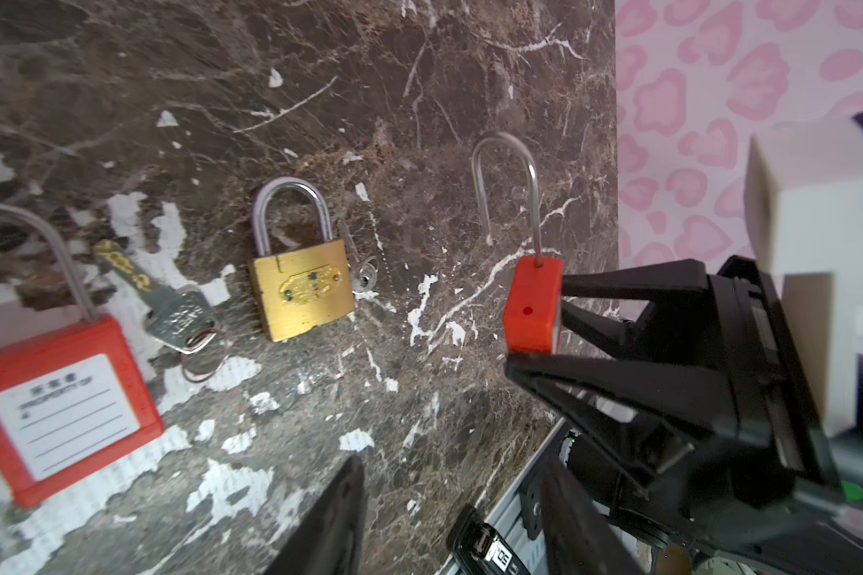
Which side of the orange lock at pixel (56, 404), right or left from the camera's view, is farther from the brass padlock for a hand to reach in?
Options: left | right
left
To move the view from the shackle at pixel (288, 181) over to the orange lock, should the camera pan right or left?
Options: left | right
left
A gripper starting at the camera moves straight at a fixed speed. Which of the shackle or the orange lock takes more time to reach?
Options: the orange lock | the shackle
the shackle
